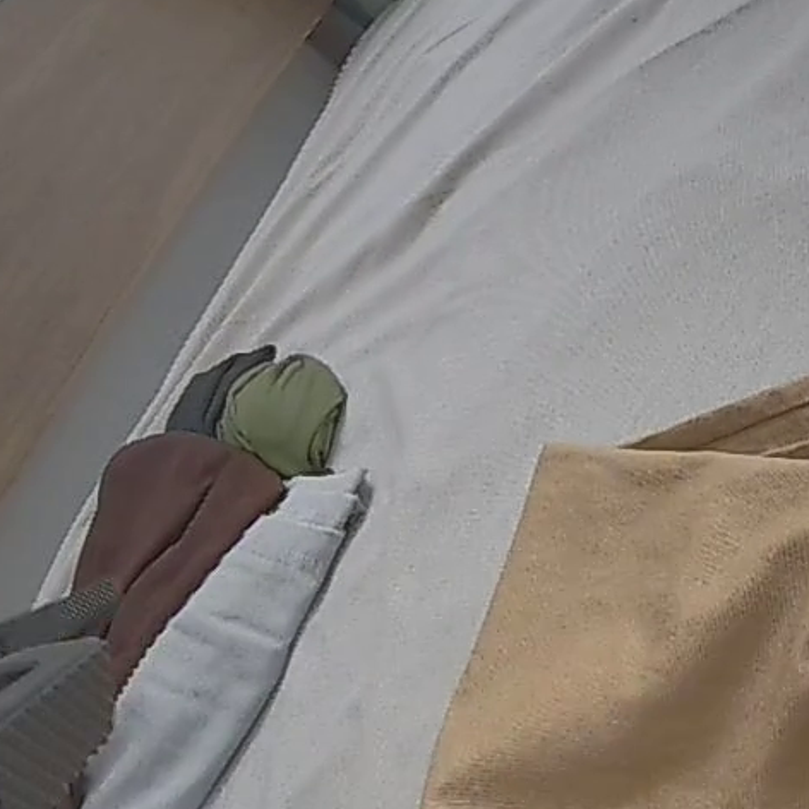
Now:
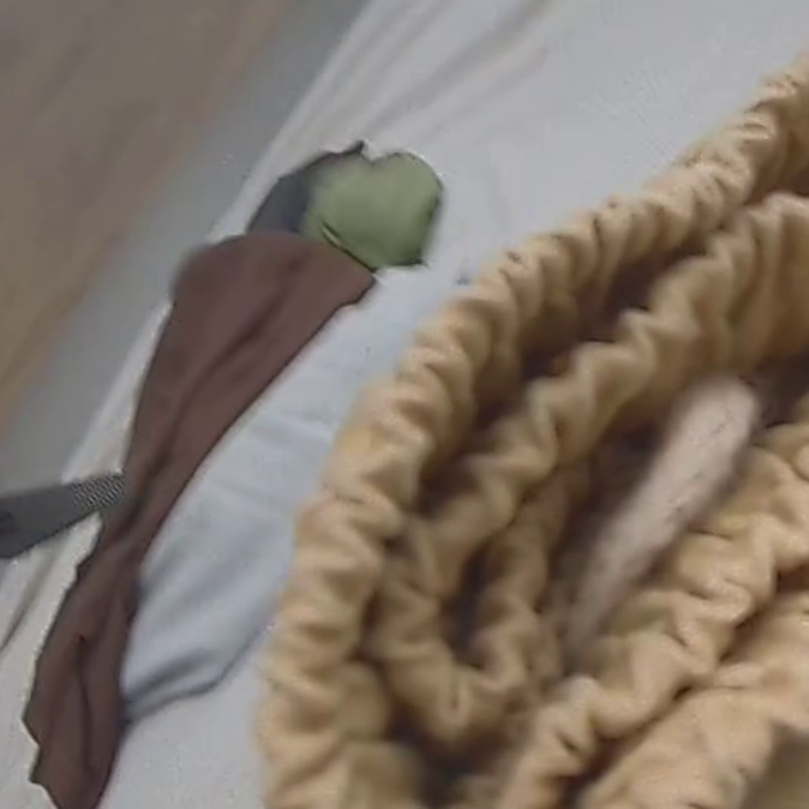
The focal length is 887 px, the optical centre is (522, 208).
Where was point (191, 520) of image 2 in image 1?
[127, 712]
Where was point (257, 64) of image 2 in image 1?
[177, 247]
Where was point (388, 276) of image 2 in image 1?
[296, 484]
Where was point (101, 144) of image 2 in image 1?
[29, 333]
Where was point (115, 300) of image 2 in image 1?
[48, 485]
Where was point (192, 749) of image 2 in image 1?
out of view
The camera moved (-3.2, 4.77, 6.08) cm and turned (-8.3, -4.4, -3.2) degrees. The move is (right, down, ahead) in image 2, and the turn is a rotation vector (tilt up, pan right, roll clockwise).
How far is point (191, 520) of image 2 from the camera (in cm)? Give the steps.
Match in image 1: (127, 712)
Lens distortion: too large to triangulate
Depth by eye ≈ 46.0 cm
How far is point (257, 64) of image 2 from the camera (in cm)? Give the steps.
Match in image 1: (177, 247)
Lens distortion: too large to triangulate
Depth by eye ≈ 113.2 cm
